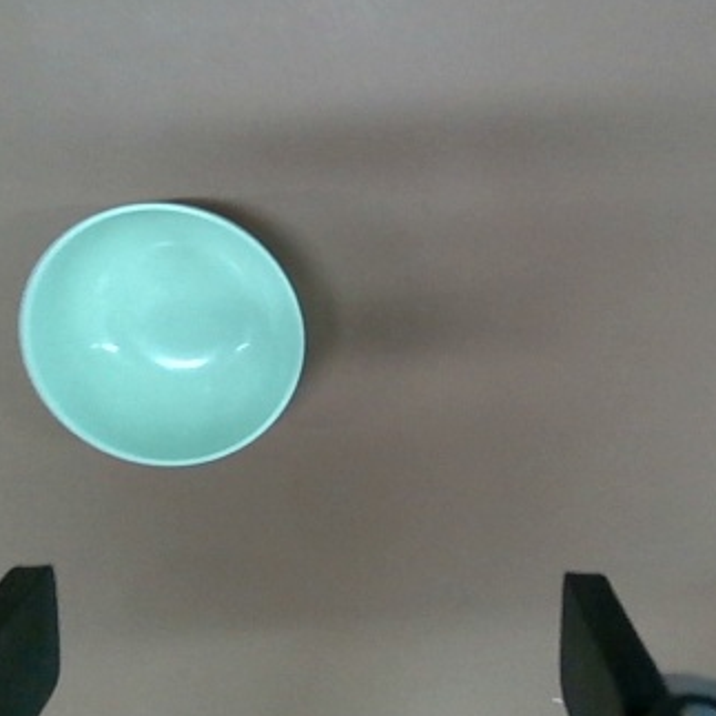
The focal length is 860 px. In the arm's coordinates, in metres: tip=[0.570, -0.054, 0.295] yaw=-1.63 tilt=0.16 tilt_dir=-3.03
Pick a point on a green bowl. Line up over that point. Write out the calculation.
Green bowl: pixel (158, 318)
Spot straight below the gripper: (330, 234)
Error right in the image ≈ -0.093 m
Error up in the image ≈ -0.044 m
Image right, in the arm's axes = (cos(yaw), sin(yaw)) = (cos(-1.63), sin(-1.63)) = (-0.059, -0.998)
Image up, in the arm's axes = (-sin(yaw), cos(yaw)) = (0.998, -0.059)
Move = error right × image right + error up × image up = -0.093 × (-0.059, -0.998) + (-0.044) × (0.998, -0.059) = (-0.038, 0.095) m
New position = tip + move = (0.570, -0.054) + (-0.038, 0.095) = (0.532, 0.041) m
Distance to move = √((-0.038)² + 0.095²) = 0.102 m
Lined up already (within 0.02 m)? 0.102 ≥ 0.02, so no
